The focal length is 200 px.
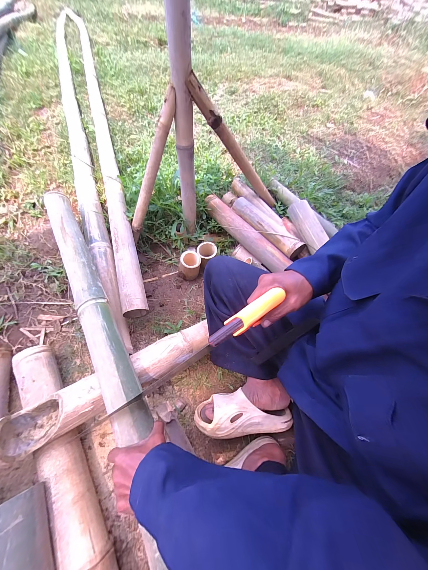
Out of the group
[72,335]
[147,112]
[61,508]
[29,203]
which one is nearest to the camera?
[61,508]

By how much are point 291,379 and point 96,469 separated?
0.53 m

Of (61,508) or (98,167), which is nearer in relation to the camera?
(61,508)

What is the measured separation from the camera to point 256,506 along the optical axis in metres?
0.23

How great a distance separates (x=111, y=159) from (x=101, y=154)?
11.1 cm

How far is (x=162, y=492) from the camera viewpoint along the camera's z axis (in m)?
0.27

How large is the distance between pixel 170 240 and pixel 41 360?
0.60 m

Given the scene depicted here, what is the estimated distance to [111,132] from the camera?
1.14 metres

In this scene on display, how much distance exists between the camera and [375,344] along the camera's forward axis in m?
0.20

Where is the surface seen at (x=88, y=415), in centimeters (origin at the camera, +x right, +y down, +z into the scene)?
(-28.3, 29.4, 44.7)

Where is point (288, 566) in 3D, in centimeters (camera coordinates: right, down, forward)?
(6.6, 24.9, 17.6)

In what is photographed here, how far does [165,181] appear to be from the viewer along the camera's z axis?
2.777 feet

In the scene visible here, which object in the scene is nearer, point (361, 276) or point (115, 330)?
point (361, 276)

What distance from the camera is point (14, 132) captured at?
117.3 centimetres

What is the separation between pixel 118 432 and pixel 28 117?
191.9 centimetres

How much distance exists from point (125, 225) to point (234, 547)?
0.78 m

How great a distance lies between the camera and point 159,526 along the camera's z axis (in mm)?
255

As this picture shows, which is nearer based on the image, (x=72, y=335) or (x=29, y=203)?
(x=72, y=335)

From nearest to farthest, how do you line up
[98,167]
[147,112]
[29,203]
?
[29,203]
[98,167]
[147,112]

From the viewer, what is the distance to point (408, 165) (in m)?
1.24

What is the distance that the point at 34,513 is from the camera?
1.202ft

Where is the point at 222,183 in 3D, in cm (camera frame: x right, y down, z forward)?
(4.4, -51.3, 100.4)

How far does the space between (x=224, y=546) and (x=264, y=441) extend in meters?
0.39
